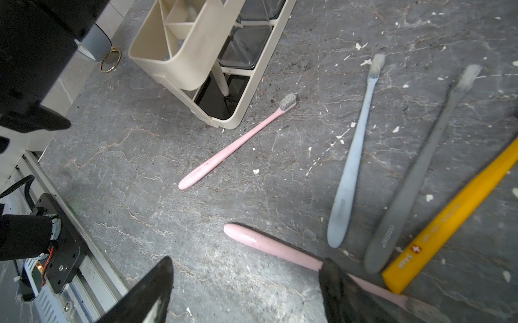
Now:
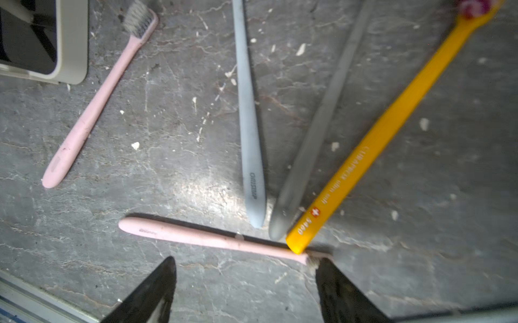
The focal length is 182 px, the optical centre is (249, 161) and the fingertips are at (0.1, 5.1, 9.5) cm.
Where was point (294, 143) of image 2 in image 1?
[390, 189]
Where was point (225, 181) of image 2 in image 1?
[324, 209]
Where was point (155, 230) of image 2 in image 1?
[253, 240]
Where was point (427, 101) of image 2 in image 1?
[513, 175]
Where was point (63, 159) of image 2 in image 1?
[203, 170]
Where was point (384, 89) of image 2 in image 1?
[470, 162]
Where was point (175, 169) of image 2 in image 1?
[282, 193]
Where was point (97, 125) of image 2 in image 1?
[233, 154]
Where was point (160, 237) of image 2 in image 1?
[257, 247]
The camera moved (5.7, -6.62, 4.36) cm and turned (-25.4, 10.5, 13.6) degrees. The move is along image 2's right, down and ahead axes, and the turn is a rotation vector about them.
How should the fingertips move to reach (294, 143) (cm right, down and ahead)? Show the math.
Match in image 1: (390, 189)
Lens distortion: small
Corrected for the turn = (390, 189) rotated by (25.4, -10.5, -13.6) degrees = (343, 79)
Disparity in y = 79 - 143 = -64 px
Pixels from centre = 79 - 161 = -82 px
Depth = (focal length * move down - pixels from centre * move ahead) / disparity = (182 * (-6.62) - (-82) * 4.36) / (-64) = (-1204.84 - (-357.52)) / (-64) = -847.32 / (-64) = 13.2 cm
Right of the camera = (x - centre x) * depth / focal length = (294 - 249) * 13.2 / 182 = 3.3 cm
Down from the camera = (y - centre y) * depth / focal length = (143 - 161) * 13.2 / 182 = -1.3 cm
From the fingertips = (right, down, depth) - fingertips = (3.3, -1.3, 13.2) - (0.1, 5.1, 9.5) = (3.2, -6.4, 3.7) cm
Between the fingers? no
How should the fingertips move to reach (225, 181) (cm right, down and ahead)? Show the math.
Match in image 1: (324, 209)
Lens distortion: small
Corrected for the turn = (324, 209) rotated by (25.4, -10.5, -13.6) degrees = (286, 113)
Disparity in y = 113 - 181 = -68 px
Pixels from centre = 113 - 161 = -48 px
Depth = (focal length * move down - pixels from centre * move ahead) / disparity = (182 * (-6.62) - (-48) * 4.36) / (-68) = (-1204.84 - (-209.28)) / (-68) = -995.56 / (-68) = 14.6 cm
Right of the camera = (x - centre x) * depth / focal length = (225 - 249) * 14.6 / 182 = -1.9 cm
Down from the camera = (y - centre y) * depth / focal length = (181 - 161) * 14.6 / 182 = 1.6 cm
From the fingertips = (right, down, depth) - fingertips = (-1.9, 1.6, 14.6) - (0.1, 5.1, 9.5) = (-2.0, -3.5, 5.1) cm
Between the fingers? no
